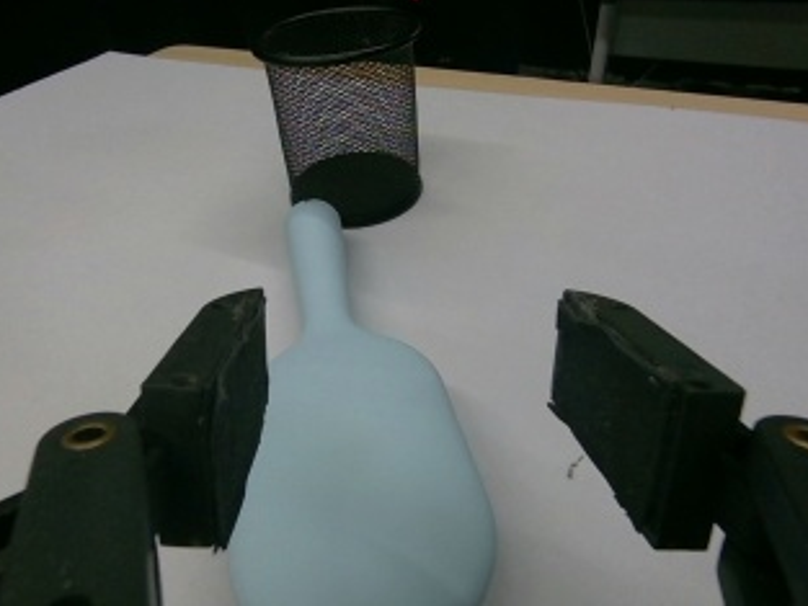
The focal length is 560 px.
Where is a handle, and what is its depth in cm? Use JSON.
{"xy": [316, 241], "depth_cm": 26.7}
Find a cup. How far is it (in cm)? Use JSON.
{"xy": [329, 86], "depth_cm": 27.1}
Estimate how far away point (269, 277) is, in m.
0.300
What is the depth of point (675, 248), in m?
0.284
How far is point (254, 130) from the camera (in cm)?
44.5
